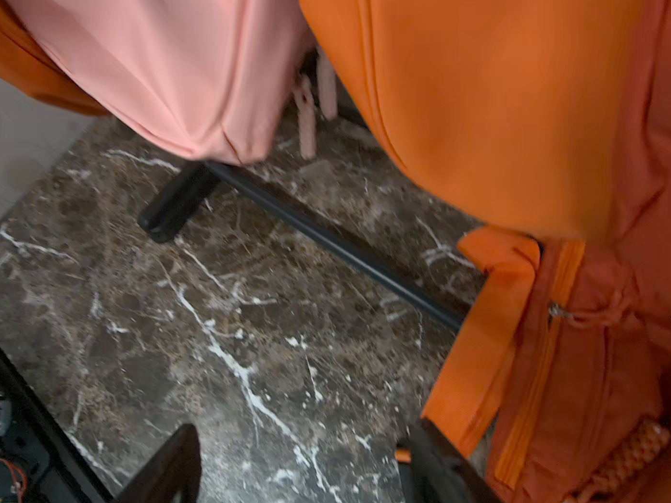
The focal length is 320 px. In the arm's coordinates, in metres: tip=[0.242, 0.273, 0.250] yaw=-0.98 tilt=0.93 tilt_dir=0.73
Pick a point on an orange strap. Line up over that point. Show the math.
Orange strap: pixel (465, 398)
Spot straight below the gripper: (353, 429)
Gap right in the image: about 0.099 m
Gap up in the image: about 0.024 m
Image right, in the arm's axes = (cos(yaw), sin(yaw)) = (cos(-0.98), sin(-0.98)) = (0.557, -0.830)
Image up, in the arm's axes = (-sin(yaw), cos(yaw)) = (0.830, 0.557)
Move = gap right * image right + gap up * image up = 0.099 * (0.557, -0.830) + 0.024 * (0.830, 0.557) = (0.075, -0.069) m
Goal = tip + move = (0.242, 0.273) + (0.075, -0.069) = (0.317, 0.204) m
Distance to move = sqrt(0.075^2 + (-0.069)^2) = 0.102 m
Lined up before the move (within 0.02 m)? 0.102 >= 0.02, so no
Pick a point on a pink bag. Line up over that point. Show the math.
Pink bag: pixel (186, 45)
Spot straight below the gripper: (353, 429)
Gap right in the image: about -0.080 m
Gap up in the image: about 0.203 m
Image right, in the arm's axes = (cos(yaw), sin(yaw)) = (cos(-0.98), sin(-0.98)) = (0.557, -0.830)
Image up, in the arm's axes = (-sin(yaw), cos(yaw)) = (0.830, 0.557)
Move = gap right * image right + gap up * image up = -0.080 * (0.557, -0.830) + 0.203 * (0.830, 0.557) = (0.124, 0.179) m
Goal = tip + move = (0.242, 0.273) + (0.124, 0.179) = (0.366, 0.452) m
Distance to move = sqrt(0.124^2 + 0.179^2) = 0.218 m
Lined up before the move (within 0.02 m)? 0.218 >= 0.02, so no
